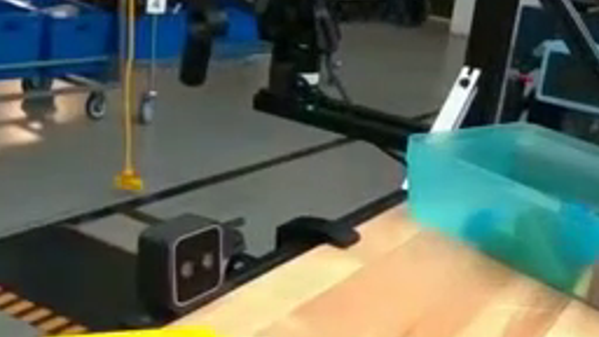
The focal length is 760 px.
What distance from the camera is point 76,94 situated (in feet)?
12.53

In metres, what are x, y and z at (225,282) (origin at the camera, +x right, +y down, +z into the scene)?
(-0.046, 0.074, 0.494)

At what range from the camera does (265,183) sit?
9.489ft

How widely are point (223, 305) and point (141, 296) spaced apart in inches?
2.07

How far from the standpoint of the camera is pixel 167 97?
3.94m

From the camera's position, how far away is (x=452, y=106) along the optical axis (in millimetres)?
766

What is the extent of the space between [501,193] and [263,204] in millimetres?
2128

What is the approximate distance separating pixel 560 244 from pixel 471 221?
85 millimetres

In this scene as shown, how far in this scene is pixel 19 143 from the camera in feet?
10.30

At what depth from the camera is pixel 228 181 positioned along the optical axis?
287.8 cm

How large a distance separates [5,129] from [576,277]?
121.60 inches

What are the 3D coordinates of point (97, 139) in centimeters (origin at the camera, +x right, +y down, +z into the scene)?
(-83.6, -11.4, 331.1)

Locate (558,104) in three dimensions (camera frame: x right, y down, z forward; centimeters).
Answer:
(90.7, -22.5, 260.2)

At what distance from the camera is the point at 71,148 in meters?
3.14

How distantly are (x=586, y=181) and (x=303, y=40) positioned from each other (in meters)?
0.37

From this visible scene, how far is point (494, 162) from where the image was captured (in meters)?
0.73

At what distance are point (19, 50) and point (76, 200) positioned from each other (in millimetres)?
1054

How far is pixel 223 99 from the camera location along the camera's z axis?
4.04m
